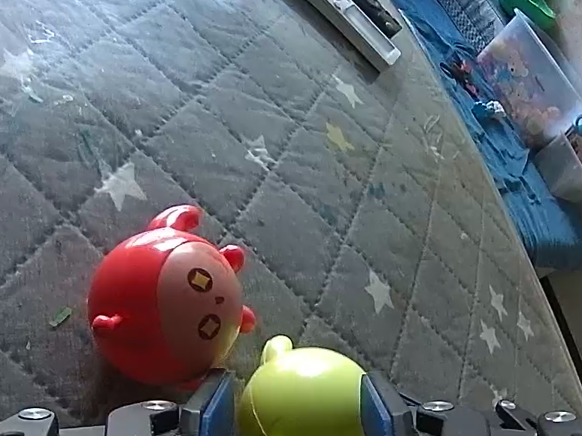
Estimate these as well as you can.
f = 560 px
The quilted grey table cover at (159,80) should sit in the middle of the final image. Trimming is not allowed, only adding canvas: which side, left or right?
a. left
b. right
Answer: a. left
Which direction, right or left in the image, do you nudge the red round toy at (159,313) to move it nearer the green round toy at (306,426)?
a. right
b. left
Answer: a. right
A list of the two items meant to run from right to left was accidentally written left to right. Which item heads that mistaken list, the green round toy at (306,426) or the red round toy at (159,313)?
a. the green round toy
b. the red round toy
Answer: b. the red round toy
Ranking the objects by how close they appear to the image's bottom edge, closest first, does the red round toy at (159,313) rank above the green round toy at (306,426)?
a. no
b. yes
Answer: a. no
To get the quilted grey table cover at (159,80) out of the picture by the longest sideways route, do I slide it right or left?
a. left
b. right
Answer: b. right
